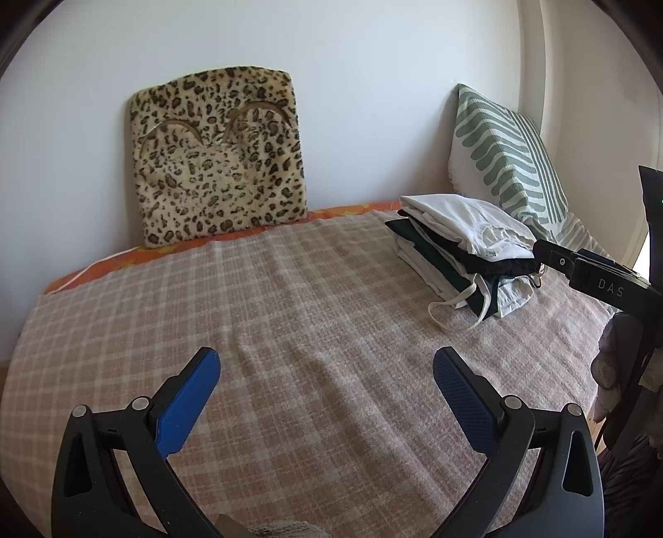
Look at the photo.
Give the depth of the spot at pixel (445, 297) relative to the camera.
306 millimeters
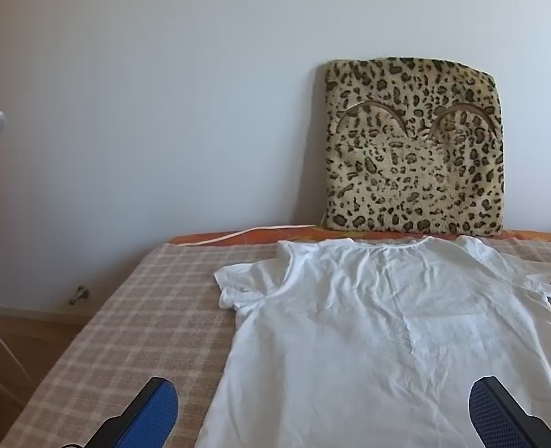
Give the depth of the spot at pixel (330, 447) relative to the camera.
225 millimeters
